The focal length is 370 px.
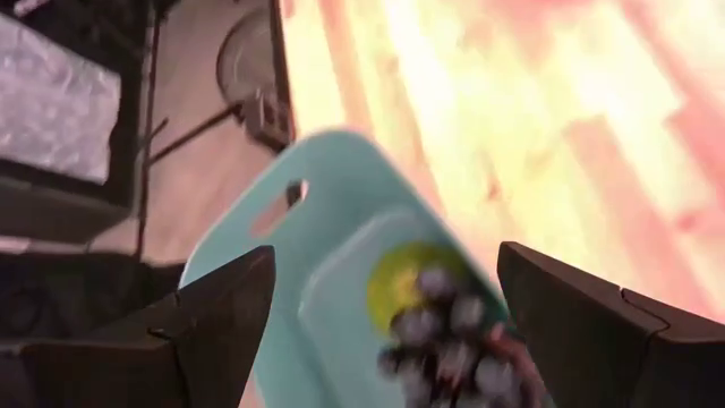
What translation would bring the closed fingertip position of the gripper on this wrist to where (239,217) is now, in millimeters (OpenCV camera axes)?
(-100, -7, 163)

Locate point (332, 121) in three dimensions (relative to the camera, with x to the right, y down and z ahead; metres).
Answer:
(-0.031, -0.086, 0.403)

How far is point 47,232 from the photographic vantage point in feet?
6.688

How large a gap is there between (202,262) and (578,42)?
0.346 m

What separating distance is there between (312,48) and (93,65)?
96.26 inches

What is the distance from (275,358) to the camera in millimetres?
298

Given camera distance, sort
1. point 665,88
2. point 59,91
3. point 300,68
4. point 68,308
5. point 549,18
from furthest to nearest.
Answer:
point 59,91 > point 68,308 > point 300,68 > point 549,18 > point 665,88

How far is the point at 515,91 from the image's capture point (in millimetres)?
314

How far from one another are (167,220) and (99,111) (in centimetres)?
83.7

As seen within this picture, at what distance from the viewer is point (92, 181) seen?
1.990 metres

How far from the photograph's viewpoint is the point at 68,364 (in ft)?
0.129

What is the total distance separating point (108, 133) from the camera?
2.157 m

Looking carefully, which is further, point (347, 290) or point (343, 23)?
point (343, 23)

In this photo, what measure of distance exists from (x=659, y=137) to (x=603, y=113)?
0.132 feet

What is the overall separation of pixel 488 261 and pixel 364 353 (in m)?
0.128

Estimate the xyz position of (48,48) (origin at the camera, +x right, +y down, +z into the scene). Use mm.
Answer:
(-1745, -853, 2037)

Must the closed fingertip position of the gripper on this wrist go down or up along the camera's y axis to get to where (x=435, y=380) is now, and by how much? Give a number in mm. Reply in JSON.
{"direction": "down", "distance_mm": 92}

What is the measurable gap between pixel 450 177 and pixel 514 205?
0.058 meters

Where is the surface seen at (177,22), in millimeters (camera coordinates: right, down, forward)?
(-1287, -1255, 2562)

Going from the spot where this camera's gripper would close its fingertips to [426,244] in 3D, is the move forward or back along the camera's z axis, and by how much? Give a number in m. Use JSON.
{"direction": "forward", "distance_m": 0.186}

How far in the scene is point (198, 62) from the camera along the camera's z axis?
2.244m

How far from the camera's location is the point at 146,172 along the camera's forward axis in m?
2.195

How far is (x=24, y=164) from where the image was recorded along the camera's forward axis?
1756 millimetres

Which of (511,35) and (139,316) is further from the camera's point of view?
(511,35)

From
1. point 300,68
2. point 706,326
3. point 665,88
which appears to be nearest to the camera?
point 706,326

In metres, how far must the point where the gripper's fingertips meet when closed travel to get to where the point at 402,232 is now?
0.214

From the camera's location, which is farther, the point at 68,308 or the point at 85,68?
the point at 85,68
